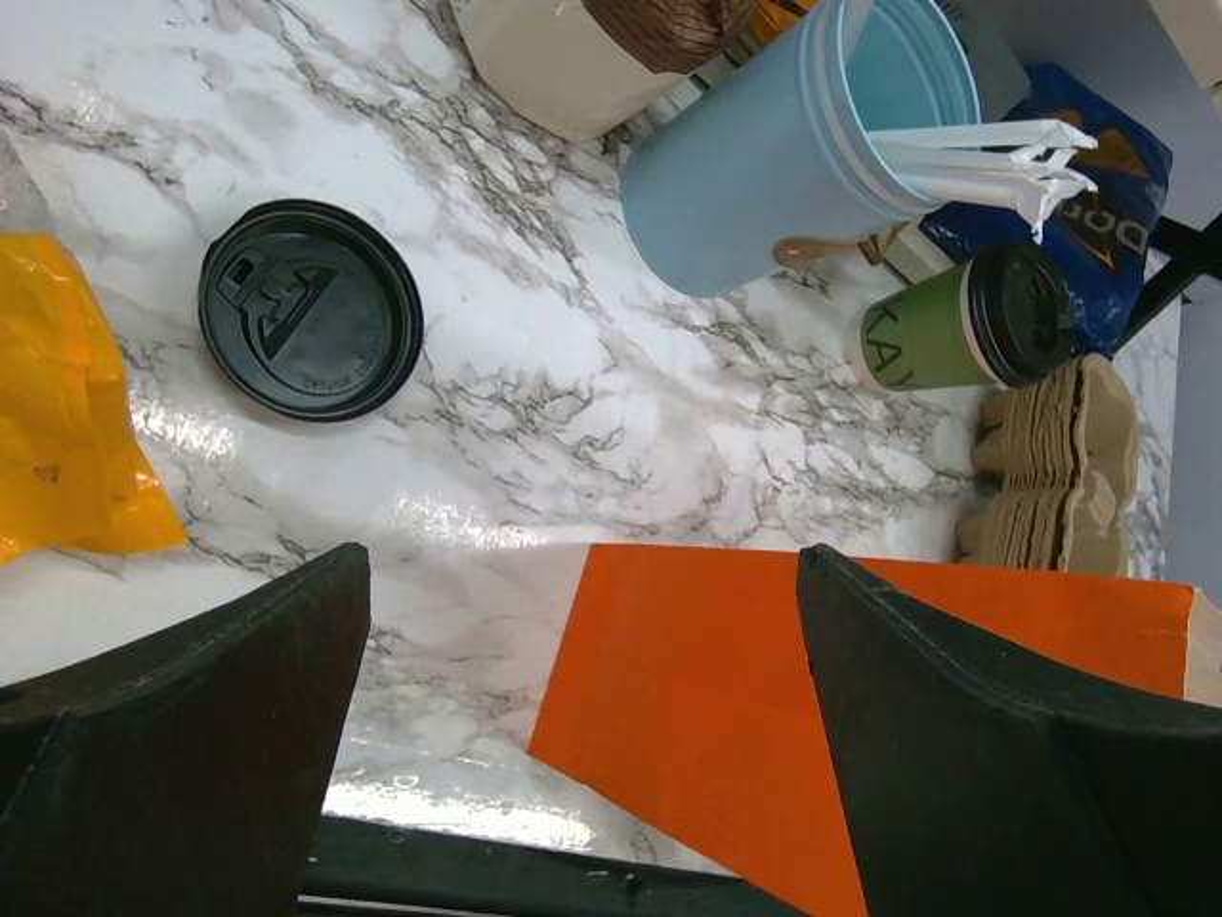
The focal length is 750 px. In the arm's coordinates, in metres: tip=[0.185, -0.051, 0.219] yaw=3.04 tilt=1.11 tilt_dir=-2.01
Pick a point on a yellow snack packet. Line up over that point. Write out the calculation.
Yellow snack packet: pixel (79, 482)
Going straight down, the gripper lands at: (333, 564)
Gap right in the picture ≈ -0.091 m
Gap up in the picture ≈ 0.025 m
Picture right, in the arm's axes = (cos(yaw), sin(yaw)) = (cos(3.04), sin(3.04)) = (-0.995, 0.101)
Picture up, in the arm's axes = (-sin(yaw), cos(yaw)) = (-0.101, -0.995)
Move = gap right × picture right + gap up × picture up = -0.091 × (-0.995, 0.101) + 0.025 × (-0.101, -0.995) = (0.088, -0.034) m
New position = tip + move = (0.185, -0.051) + (0.088, -0.034) = (0.273, -0.085) m
Distance to move = √(0.088² + (-0.034)²) = 0.094 m
Lined up already (within 0.02 m)? 0.094 ≥ 0.02, so no
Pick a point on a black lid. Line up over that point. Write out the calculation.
Black lid: pixel (312, 319)
Going straight down, the gripper lands at: (333, 564)
Gap right in the picture ≈ -0.017 m
Gap up in the picture ≈ 0.105 m
Picture right, in the arm's axes = (cos(yaw), sin(yaw)) = (cos(3.04), sin(3.04)) = (-0.995, 0.101)
Picture up, in the arm's axes = (-sin(yaw), cos(yaw)) = (-0.101, -0.995)
Move = gap right × picture right + gap up × picture up = -0.017 × (-0.995, 0.101) + 0.105 × (-0.101, -0.995) = (0.006, -0.106) m
New position = tip + move = (0.185, -0.051) + (0.006, -0.106) = (0.191, -0.157) m
Distance to move = √(0.006² + (-0.106)²) = 0.106 m
Lined up already (within 0.02 m)? 0.106 ≥ 0.02, so no
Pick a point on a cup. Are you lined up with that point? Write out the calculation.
Cup: pixel (990, 319)
Going straight down, the gripper lands at: (333, 564)
Gap right in the picture ≈ 0.330 m
Gap up in the picture ≈ 0.140 m
Picture right, in the arm's axes = (cos(yaw), sin(yaw)) = (cos(3.04), sin(3.04)) = (-0.995, 0.101)
Picture up, in the arm's axes = (-sin(yaw), cos(yaw)) = (-0.101, -0.995)
Move = gap right × picture right + gap up × picture up = 0.330 × (-0.995, 0.101) + 0.140 × (-0.101, -0.995) = (-0.342, -0.106) m
New position = tip + move = (0.185, -0.051) + (-0.342, -0.106) = (-0.157, -0.157) m
Distance to move = √((-0.342)² + (-0.106)²) = 0.358 m
Lined up (within 0.02 m)? 0.358 ≥ 0.02, so no
